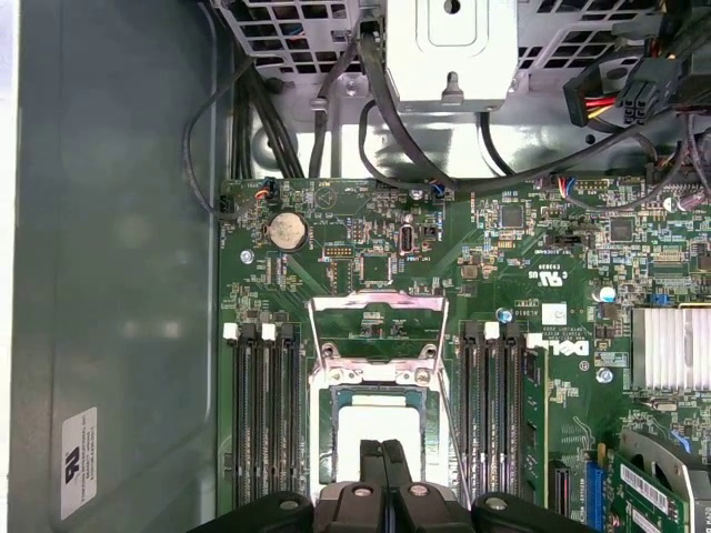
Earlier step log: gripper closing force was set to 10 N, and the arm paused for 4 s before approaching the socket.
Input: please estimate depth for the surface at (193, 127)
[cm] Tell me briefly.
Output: The depth is 22.0 cm.
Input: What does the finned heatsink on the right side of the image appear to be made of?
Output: Silver-coloured metal
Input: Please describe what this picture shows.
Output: The picture shows a top-down view of the inside of a computer, with a green Dell motherboard, a processor socket between two banks of memory slots, several cables, and a black gripper at the bottom edge.
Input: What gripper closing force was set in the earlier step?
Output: 10 N
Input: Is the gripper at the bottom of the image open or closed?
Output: The gripper appears to be closed.
